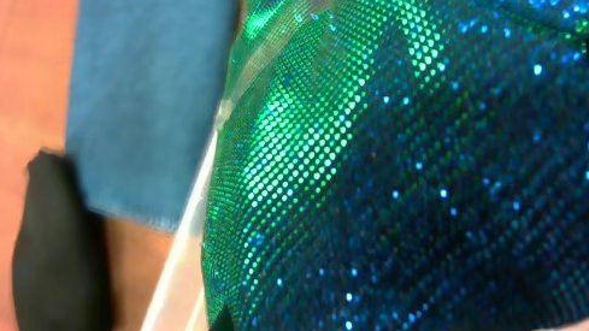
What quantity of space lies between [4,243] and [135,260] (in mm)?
288

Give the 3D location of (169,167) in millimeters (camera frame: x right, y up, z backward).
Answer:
(-129, -3, -395)

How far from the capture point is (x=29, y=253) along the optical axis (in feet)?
1.533

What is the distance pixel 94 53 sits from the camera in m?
0.475

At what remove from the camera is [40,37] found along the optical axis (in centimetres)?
62.3

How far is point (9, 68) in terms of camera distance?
65.4cm

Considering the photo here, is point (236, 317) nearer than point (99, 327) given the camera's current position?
Yes

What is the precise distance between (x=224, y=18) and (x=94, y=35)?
184 millimetres

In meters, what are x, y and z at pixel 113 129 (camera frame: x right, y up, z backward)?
(-0.205, 0.041, -0.432)

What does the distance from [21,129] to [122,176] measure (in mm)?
325

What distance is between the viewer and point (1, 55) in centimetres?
67.0

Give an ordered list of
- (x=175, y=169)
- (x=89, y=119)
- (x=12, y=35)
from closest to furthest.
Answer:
(x=175, y=169)
(x=89, y=119)
(x=12, y=35)

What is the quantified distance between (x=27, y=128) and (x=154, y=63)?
1.116ft

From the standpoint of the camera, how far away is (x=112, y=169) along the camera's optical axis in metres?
0.425

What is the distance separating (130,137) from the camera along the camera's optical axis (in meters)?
0.416

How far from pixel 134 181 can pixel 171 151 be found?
0.186 ft

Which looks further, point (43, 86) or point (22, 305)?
point (43, 86)

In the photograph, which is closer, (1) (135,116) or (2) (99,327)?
(1) (135,116)

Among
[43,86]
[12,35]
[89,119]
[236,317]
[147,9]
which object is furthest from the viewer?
[12,35]

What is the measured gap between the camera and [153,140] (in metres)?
0.402

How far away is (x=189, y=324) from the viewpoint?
291 mm

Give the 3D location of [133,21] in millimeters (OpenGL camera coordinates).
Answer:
(-184, 165, -437)

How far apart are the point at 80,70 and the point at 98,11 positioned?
0.254 ft
